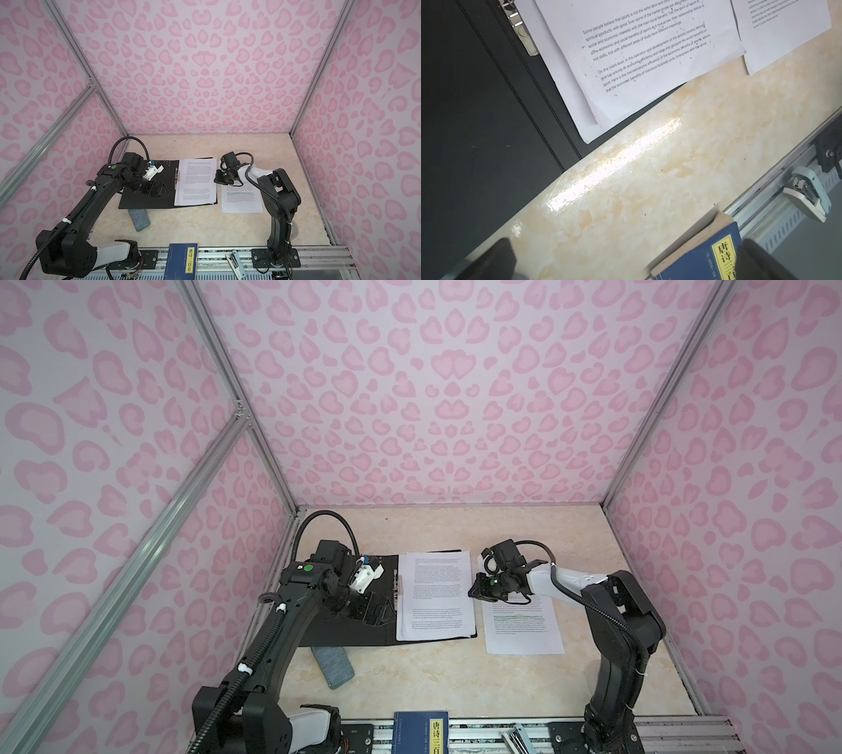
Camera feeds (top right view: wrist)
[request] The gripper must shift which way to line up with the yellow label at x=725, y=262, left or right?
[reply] Right
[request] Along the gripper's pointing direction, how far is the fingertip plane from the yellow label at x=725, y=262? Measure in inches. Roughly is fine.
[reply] 6 in
